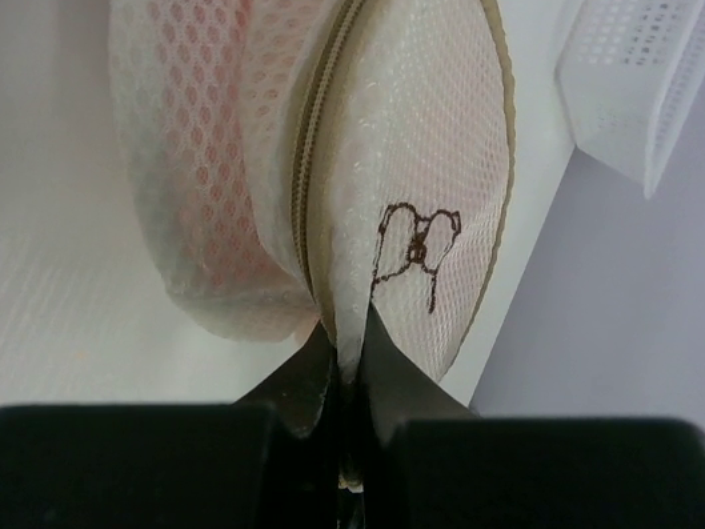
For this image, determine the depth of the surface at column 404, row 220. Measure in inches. Close to 6.0 in.
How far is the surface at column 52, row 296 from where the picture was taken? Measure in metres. Estimated at 0.175 m.
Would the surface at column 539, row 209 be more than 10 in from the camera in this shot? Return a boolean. true
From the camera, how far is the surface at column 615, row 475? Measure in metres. It's roughly 0.032 m from the lens.
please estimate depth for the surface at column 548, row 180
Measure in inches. The depth is 24.8 in.
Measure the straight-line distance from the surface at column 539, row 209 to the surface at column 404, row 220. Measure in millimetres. Best guess: 541 mm.
